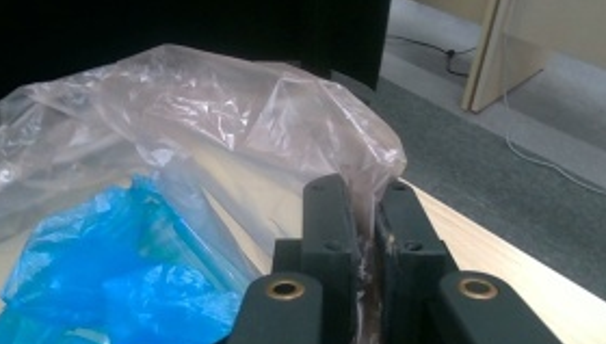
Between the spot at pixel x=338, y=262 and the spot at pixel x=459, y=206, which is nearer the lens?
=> the spot at pixel x=338, y=262
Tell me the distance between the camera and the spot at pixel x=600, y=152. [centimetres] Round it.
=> 162 centimetres
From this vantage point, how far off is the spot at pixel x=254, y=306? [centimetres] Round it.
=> 5 centimetres
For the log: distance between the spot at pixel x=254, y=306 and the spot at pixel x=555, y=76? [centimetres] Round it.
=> 228 centimetres
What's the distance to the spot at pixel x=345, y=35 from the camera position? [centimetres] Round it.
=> 157 centimetres
